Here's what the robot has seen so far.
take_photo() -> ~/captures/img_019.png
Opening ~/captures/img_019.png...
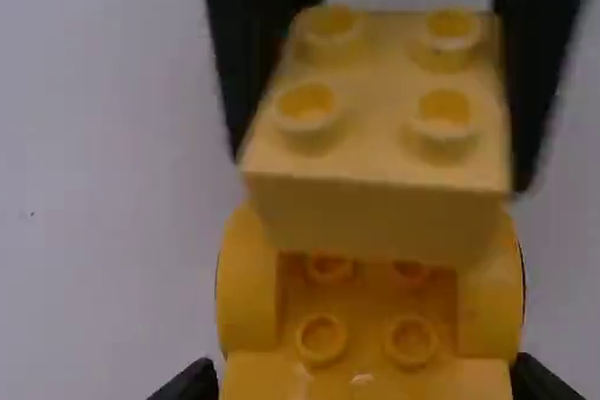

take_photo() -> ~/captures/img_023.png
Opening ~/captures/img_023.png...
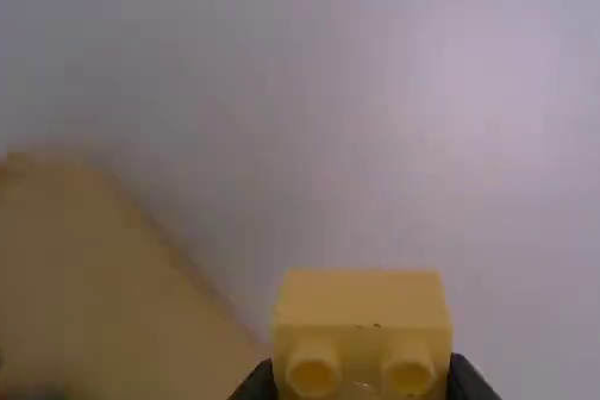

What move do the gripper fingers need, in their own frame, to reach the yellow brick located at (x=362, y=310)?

0.000 meters left, 0.020 meters up, 0.002 meters back

